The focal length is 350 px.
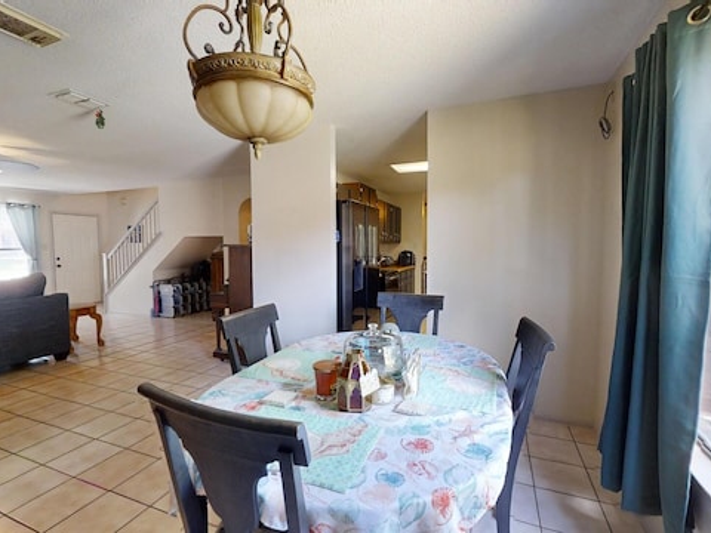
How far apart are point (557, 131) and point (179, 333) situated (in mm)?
5167

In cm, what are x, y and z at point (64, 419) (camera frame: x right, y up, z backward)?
(-215, -113, -257)

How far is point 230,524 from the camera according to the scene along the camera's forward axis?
0.78m

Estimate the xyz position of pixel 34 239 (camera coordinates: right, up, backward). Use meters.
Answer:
(-6.24, 0.53, -6.77)

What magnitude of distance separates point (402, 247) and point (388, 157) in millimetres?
3091

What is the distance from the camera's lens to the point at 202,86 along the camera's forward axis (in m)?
1.08

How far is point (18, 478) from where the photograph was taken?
1.91m

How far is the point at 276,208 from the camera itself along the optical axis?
3347 mm

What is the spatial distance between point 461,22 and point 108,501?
2930 mm

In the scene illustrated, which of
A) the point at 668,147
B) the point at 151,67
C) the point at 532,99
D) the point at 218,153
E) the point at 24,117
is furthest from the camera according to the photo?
the point at 218,153

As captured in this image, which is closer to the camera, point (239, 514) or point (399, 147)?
point (239, 514)

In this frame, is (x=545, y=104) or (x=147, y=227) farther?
(x=147, y=227)

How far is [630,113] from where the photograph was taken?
1811 millimetres

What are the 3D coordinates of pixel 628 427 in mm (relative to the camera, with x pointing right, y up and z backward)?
(1118, -658, -1432)

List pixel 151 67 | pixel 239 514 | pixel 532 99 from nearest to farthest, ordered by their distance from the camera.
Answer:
1. pixel 239 514
2. pixel 151 67
3. pixel 532 99

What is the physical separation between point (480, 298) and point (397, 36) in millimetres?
1842

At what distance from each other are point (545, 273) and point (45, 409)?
396 cm

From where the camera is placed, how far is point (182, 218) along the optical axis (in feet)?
19.6

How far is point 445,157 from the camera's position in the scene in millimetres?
2728

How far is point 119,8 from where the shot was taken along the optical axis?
156cm

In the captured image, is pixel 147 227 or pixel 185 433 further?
pixel 147 227

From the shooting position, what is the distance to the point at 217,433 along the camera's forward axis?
0.71 m

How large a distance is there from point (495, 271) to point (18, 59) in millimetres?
3319
